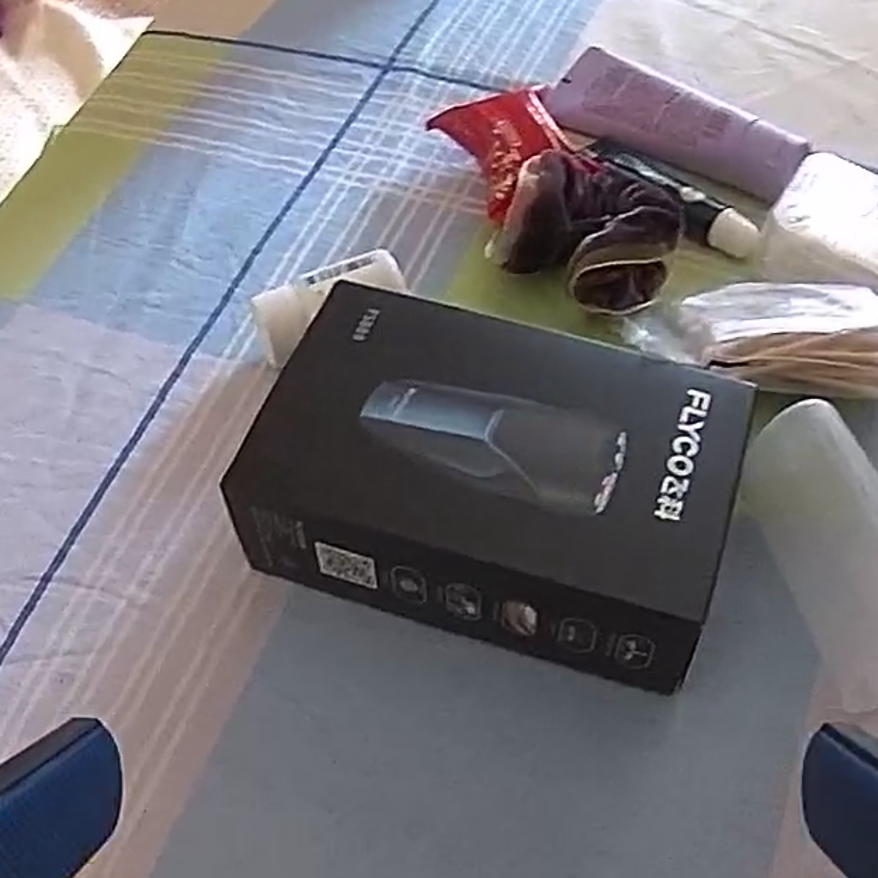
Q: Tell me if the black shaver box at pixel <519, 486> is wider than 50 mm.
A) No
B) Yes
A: B
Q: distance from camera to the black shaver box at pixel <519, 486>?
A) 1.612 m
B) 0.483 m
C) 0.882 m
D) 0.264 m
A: D
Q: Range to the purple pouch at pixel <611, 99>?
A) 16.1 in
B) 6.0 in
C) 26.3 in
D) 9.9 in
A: A
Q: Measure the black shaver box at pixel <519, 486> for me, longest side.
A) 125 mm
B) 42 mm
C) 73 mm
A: A
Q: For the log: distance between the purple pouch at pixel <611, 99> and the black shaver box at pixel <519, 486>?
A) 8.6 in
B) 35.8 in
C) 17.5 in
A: A
